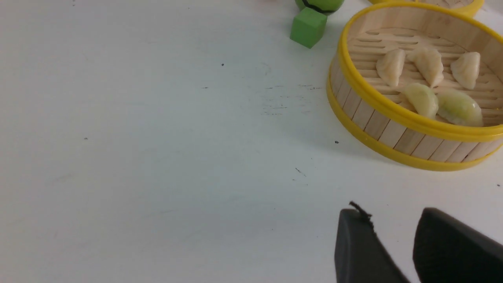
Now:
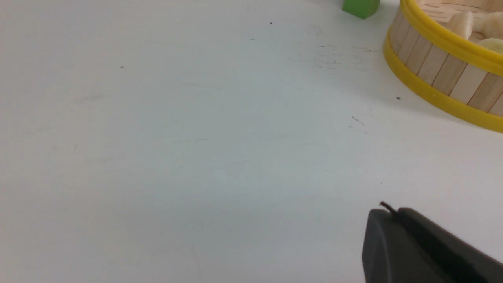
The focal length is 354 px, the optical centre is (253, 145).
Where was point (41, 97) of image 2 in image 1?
[16, 183]
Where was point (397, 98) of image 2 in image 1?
[335, 142]
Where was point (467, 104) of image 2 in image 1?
[393, 148]
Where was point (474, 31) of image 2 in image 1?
[408, 62]
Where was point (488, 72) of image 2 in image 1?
[407, 127]
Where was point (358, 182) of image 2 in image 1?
[298, 238]
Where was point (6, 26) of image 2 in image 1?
out of view
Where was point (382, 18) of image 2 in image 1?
[328, 44]
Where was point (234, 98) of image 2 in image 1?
[191, 161]
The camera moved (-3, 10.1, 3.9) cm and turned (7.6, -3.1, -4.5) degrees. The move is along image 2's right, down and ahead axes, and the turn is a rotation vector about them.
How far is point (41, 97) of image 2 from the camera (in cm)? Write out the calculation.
Match in image 1: (16, 183)
Lens distortion: small
With the camera's turn undone = (16, 183) rotated by (-7.6, 3.1, 4.5) degrees = (35, 211)
Parallax in y = 211 - 97 = 114 px
Pixels from centre = 211 - 145 = 66 px
Depth = (focal length × move down - pixels from centre × move ahead) / parallax = (354 × 10.1 - 66 × 3.9) / 114 = (3575.4 - 257.4) / 114 = 3318 / 114 = 29.1 cm
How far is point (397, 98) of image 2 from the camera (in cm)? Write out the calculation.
Match in image 1: (335, 142)
Lens distortion: small
With the camera's turn undone = (335, 142) rotated by (-7.6, 3.1, 4.5) degrees = (354, 197)
Parallax in y = 197 - 98 = 99 px
Pixels from centre = 197 - 145 = 52 px
Depth = (focal length × move down - pixels from centre × move ahead) / parallax = (354 × 10.1 - 52 × 3.9) / 99 = (3575.4 - 202.8) / 99 = 3372.6 / 99 = 34.1 cm
